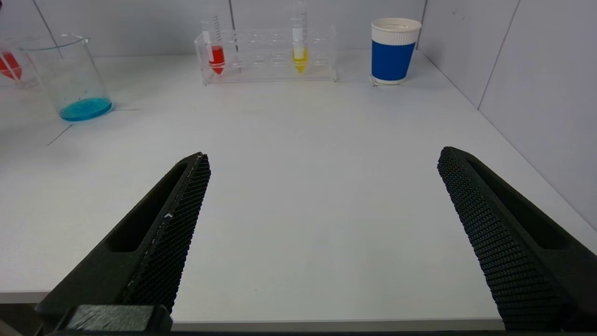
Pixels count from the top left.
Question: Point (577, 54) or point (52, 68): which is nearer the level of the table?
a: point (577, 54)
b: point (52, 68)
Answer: b

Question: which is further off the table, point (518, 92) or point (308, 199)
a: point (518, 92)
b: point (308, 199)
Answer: a

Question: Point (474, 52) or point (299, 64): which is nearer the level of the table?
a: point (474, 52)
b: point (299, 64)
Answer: b

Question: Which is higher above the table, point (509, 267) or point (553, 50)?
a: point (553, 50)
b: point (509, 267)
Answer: b

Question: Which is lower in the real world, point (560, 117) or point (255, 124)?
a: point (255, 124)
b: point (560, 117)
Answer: a

